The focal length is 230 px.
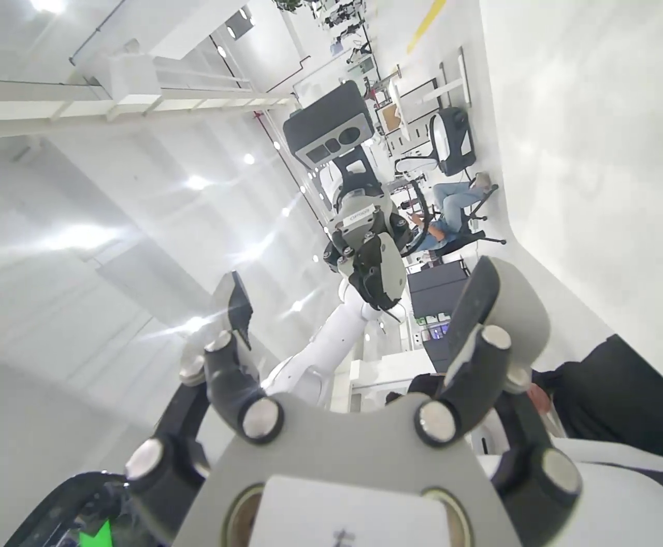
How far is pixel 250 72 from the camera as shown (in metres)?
5.90

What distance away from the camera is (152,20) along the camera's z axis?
3.50m

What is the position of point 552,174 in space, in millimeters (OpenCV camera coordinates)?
(249, -101, 286)

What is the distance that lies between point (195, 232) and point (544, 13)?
529.3 centimetres

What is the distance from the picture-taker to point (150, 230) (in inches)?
154.33

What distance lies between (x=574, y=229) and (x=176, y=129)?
20.713 ft

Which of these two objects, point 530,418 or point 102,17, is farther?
point 102,17

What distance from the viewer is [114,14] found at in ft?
11.34

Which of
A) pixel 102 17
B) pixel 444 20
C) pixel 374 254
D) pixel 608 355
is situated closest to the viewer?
pixel 374 254

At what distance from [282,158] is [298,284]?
11.944 ft

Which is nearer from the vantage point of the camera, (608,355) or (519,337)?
(519,337)

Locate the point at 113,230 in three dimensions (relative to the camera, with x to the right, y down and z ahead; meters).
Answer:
(-3.698, -0.392, 3.585)

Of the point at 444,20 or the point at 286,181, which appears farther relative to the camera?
the point at 286,181

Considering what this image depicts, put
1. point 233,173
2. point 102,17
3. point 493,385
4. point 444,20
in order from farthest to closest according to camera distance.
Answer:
point 233,173, point 102,17, point 444,20, point 493,385

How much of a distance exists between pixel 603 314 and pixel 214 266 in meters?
5.22

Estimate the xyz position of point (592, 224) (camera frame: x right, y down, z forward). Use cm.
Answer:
(25.7, -3.4, 24.6)

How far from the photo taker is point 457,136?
250.6cm

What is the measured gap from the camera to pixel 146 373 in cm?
354.5

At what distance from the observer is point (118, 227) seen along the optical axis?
363.9 centimetres

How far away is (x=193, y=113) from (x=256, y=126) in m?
1.50

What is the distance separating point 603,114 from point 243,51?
778.8 cm

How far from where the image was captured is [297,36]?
5165 millimetres

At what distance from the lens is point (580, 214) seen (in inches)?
10.19
